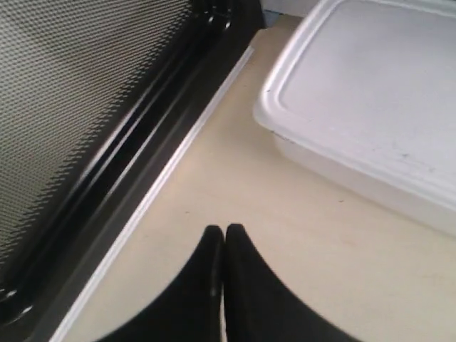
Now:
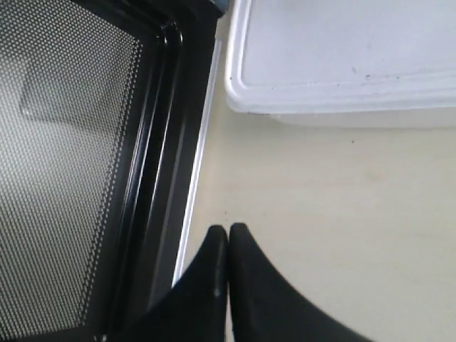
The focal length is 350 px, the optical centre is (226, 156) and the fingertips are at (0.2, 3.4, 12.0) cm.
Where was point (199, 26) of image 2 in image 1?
[245, 25]
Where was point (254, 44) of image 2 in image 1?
[303, 71]
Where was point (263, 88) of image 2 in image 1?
[298, 116]
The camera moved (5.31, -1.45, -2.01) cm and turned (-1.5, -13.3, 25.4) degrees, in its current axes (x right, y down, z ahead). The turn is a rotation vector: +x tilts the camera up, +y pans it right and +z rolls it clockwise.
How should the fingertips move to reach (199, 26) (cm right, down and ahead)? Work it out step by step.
In image 1: (245, 25)
Lens distortion: small
Corrected for the turn = (245, 25) rotated by (1.5, 13.3, -25.4) degrees = (264, -1)
Parallax in x = 264 - 199 = 65 px
Pixels from centre = 264 - 226 = 38 px
Depth = (focal length · move right - pixels from centre · move ahead) / parallax = (350 · 5.31 - 38 · (-2.01)) / 65 = (1858.5 - (-76.38)) / 65 = 1934.88 / 65 = 29.8 cm
Right of the camera ≈ -2.3 cm
Down from the camera ≈ -10.9 cm
From the fingertips = (right, down, depth) - fingertips = (-2.3, -10.9, 29.8) - (0.2, 3.4, 12.0) = (-2.5, -14.3, 17.8) cm
If I closed now, would that point be between the fingertips? no
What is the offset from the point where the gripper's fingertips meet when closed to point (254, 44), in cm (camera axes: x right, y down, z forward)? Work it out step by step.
In image 1: (303, 71)
Lens distortion: small
Corrected for the turn = (303, 71) rotated by (1.5, 13.3, -25.4) degrees = (341, 10)
Parallax in x = 341 - 254 = 87 px
Pixels from centre = 341 - 226 = 115 px
Depth = (focal length · move right - pixels from centre · move ahead) / parallax = (350 · 5.31 - 115 · (-2.01)) / 87 = (1858.5 - (-231.15)) / 87 = 2089.65 / 87 = 24.0 cm
Right of the camera = (x - centre x) · depth / focal length = (254 - 226) · 24.0 / 350 = 1.9 cm
Down from the camera = (y - centre y) · depth / focal length = (44 - 156) · 24.0 / 350 = -7.7 cm
From the fingertips = (right, down, depth) - fingertips = (1.9, -7.7, 24.0) - (0.2, 3.4, 12.0) = (1.7, -11.1, 12.0) cm
If I closed now, would that point be between the fingertips? no
